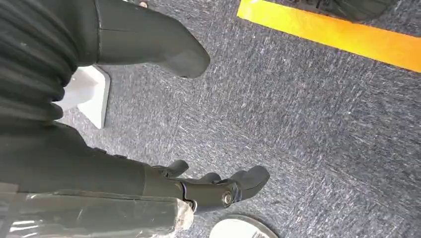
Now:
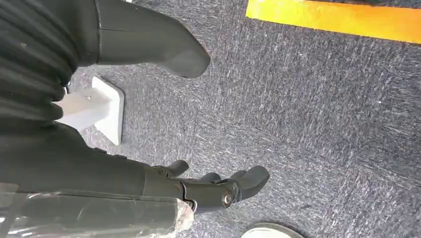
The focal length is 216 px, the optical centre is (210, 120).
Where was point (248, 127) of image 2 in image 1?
[229, 124]
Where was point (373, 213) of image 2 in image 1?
[333, 212]
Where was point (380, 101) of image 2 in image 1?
[349, 112]
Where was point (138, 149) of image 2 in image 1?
[121, 135]
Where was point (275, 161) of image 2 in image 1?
[251, 158]
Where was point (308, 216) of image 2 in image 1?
[276, 212]
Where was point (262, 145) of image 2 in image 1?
[241, 142]
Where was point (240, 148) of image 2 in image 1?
[220, 143]
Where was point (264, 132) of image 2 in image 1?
[244, 130]
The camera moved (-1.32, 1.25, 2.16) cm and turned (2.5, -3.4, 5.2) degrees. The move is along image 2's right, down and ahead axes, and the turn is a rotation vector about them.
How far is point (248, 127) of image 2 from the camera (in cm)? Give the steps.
Match in image 1: (229, 124)
Lens distortion: small
With the camera's turn undone = (229, 124) rotated by (-2.5, 3.4, -5.2) degrees = (243, 131)
Parallax in x = 243 − 248 = -5 px, too small to triangulate
Depth ≈ 70.0 cm
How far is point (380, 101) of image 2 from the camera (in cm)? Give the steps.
Match in image 1: (349, 112)
Lens distortion: small
With the camera's turn undone = (349, 112) rotated by (-2.5, 3.4, -5.2) degrees = (367, 108)
Parallax in x = 367 − 380 = -13 px
Pixels from centre = 367 − 210 = 157 px
Depth = (focal length × move right − pixels from centre × move ahead) ÷ parallax = (216 × (-1.32) − 157 × 2.16) ÷ (-13) = (-285.12 − 339.12) ÷ (-13) = -624.24 ÷ (-13) = 48.0 cm
